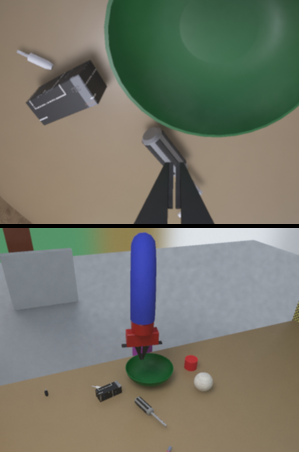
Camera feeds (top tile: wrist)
Who's closer to the camera, the box @ (67,94) or the bowl @ (219,29)?
The bowl, I think.
what depth is the screwdriver @ (163,148) at
Measure in centimeters. No need to be exact.
Roughly 25 cm.
Depth-wise, how much farther is point (188,157) than the plug @ (37,60) (centimeters)? No need to be exact.
Point (188,157) is farther by 8 cm.
What's the range from the camera to point (74,96) (centimeters)? No need to be exact.
About 20 cm.
How far is point (77,60) from where the picture was taken (centimeters)? No need to be exact.
It's about 22 cm away.
